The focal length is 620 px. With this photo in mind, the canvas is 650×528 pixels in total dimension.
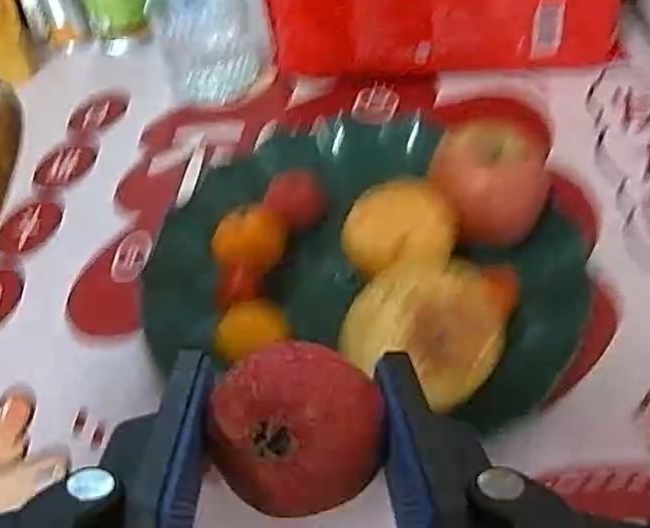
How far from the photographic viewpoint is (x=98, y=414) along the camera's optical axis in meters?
0.30

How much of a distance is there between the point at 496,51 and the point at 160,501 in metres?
0.44

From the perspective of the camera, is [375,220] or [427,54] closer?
[375,220]

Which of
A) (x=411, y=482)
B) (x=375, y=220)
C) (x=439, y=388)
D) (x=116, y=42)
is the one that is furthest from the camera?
(x=116, y=42)

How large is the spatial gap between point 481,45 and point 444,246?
22.3 cm

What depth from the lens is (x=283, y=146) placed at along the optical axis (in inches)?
15.47

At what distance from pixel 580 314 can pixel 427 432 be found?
0.22 m

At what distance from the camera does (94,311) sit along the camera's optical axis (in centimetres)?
35.1

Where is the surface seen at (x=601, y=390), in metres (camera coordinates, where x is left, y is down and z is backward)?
(-0.139, 0.066, -0.281)

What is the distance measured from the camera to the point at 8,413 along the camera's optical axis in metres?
0.31

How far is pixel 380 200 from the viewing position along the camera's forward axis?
304 mm

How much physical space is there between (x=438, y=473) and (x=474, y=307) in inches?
6.95

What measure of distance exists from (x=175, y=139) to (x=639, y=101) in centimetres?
36.7

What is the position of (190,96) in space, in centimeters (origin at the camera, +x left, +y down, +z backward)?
(11.1, -13.9, -48.4)

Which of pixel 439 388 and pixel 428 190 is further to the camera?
pixel 428 190

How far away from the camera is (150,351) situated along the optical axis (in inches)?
11.65

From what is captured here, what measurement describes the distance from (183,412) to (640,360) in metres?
0.27

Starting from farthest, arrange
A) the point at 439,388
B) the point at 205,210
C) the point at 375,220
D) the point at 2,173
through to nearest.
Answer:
the point at 205,210
the point at 375,220
the point at 439,388
the point at 2,173

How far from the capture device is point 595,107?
1.389 feet

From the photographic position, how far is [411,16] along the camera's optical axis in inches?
16.55

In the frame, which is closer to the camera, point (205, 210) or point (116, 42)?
point (205, 210)

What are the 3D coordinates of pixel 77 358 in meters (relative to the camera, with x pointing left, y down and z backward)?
(0.142, 0.057, -0.329)

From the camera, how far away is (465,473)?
0.09 metres
